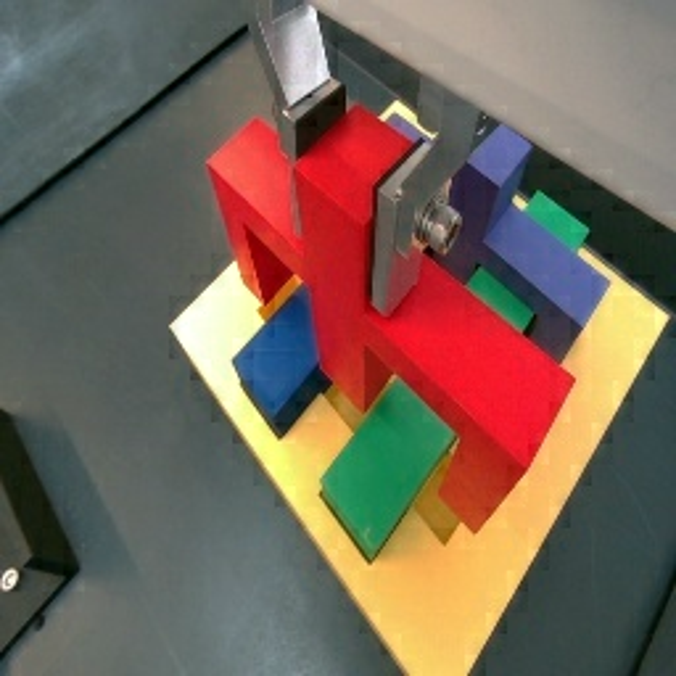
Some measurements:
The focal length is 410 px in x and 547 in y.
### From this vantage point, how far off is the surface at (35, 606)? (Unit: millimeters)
Looks like 262 mm.

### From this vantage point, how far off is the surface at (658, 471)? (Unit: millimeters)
Looks like 280 mm.

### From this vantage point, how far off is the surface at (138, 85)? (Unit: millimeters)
Looks like 427 mm.

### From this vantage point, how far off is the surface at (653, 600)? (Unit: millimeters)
Looks like 252 mm.

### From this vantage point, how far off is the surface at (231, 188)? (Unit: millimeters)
Looks like 184 mm.

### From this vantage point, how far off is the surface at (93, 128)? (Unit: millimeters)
Looks like 412 mm.

